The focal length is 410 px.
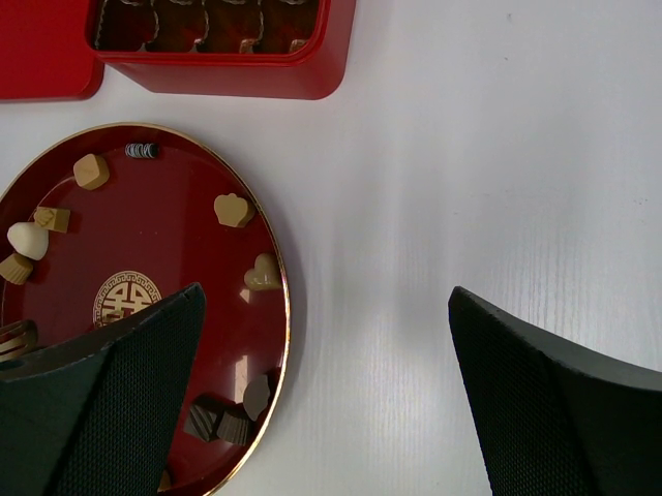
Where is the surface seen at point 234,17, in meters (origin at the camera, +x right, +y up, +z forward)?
(-0.070, 0.166, 0.288)

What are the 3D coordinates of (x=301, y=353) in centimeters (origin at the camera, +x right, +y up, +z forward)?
(-2.2, -7.6, 29.1)

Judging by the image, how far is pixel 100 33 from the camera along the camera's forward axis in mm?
295

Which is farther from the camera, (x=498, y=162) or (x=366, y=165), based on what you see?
(x=366, y=165)

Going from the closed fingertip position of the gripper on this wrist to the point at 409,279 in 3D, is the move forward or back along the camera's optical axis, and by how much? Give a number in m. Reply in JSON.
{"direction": "forward", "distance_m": 0.125}

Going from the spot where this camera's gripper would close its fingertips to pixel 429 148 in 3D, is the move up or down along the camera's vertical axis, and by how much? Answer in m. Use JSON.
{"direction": "up", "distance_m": 0.086}

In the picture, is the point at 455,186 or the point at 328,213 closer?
the point at 455,186

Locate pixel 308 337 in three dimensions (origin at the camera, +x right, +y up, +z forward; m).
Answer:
(-0.017, -0.064, 0.290)

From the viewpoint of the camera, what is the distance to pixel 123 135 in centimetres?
32.6

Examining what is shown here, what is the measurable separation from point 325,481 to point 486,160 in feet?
0.803

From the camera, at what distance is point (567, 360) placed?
8.3cm

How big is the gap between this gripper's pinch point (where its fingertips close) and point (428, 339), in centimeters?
14.3

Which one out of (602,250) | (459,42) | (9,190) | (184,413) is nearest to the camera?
(602,250)

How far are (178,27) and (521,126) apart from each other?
0.258m

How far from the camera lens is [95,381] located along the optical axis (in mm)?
81

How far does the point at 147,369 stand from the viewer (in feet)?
0.341

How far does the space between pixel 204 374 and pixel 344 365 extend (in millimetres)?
109

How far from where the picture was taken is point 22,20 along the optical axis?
0.388 meters

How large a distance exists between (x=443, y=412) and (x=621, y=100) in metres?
0.226

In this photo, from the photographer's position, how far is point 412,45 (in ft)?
0.933

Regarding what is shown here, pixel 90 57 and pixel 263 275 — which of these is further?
pixel 90 57

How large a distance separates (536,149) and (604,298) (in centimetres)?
10.1

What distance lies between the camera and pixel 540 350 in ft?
0.290

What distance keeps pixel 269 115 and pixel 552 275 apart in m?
0.229

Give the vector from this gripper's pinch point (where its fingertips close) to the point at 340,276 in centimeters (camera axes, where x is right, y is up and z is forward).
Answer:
(0.9, -0.2, 13.8)

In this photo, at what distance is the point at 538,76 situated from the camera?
261 millimetres

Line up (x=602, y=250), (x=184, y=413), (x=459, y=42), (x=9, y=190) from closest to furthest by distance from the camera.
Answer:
(x=602, y=250) → (x=459, y=42) → (x=184, y=413) → (x=9, y=190)
